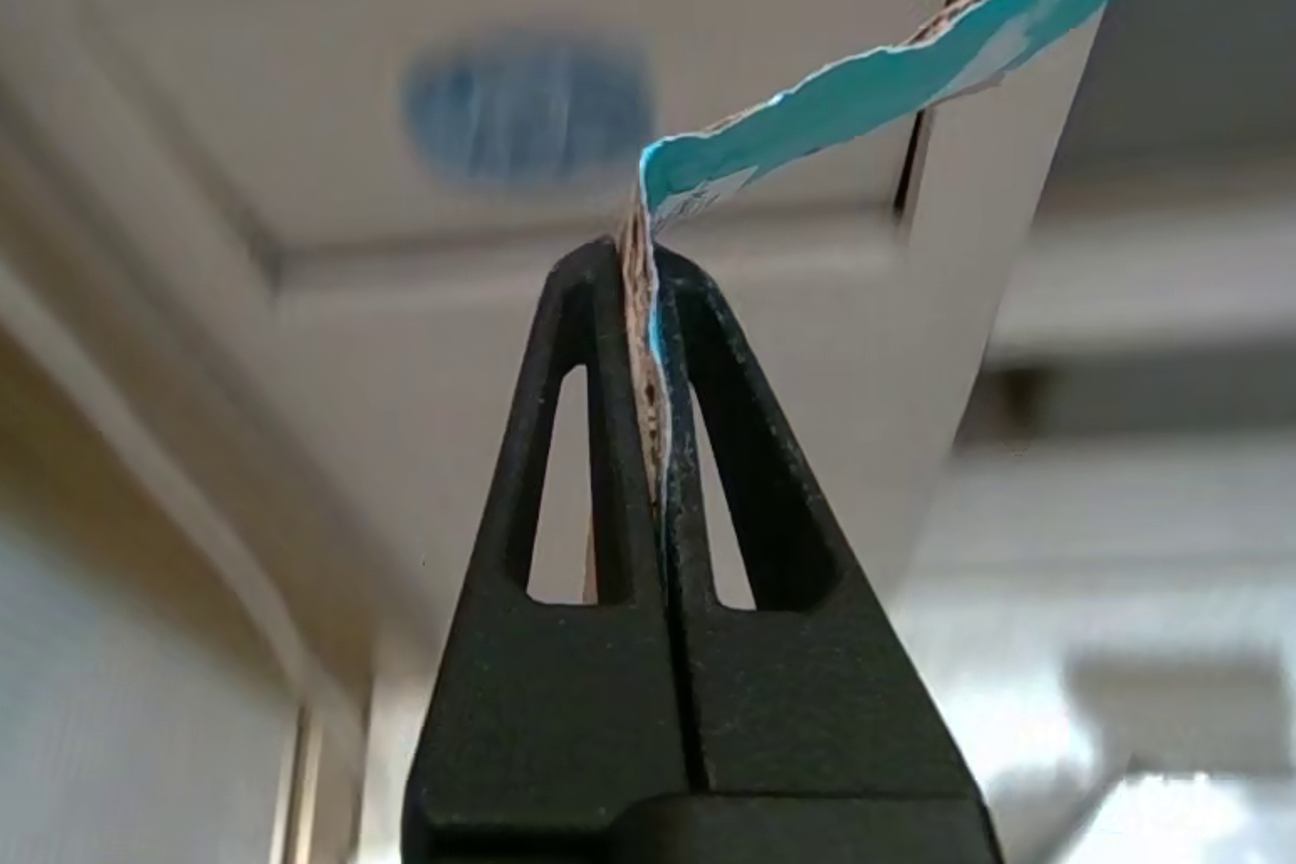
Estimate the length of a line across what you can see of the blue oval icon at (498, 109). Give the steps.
True size ≈ 9.6 cm
Opposite edges: (405, 109), (652, 109)
Apparent size = 652 − 405 = 247 px
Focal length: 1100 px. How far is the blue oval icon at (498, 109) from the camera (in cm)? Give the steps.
Depth = focal length × true size ÷ apparent size = 1100 × 9.6 ÷ 247 = 42.8 cm
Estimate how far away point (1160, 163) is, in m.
0.624
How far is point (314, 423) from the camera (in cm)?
63.8
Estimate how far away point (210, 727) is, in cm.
72.1
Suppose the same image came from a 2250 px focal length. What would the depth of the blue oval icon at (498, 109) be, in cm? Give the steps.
Depth = focal length × true size ÷ apparent size = 2250 × 9.6 ÷ 247 = 87.4 cm
